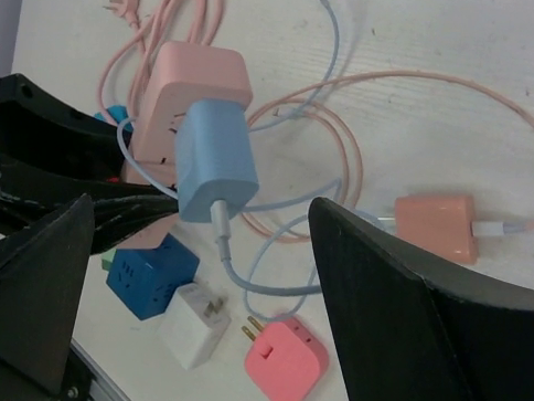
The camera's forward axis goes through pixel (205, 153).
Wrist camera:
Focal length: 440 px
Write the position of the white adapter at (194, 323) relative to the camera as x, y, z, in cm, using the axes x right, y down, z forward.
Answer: (-1.0, 15.4, 39.3)
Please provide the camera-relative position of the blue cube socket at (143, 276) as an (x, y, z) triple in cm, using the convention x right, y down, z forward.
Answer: (-5.6, 11.2, 39.7)
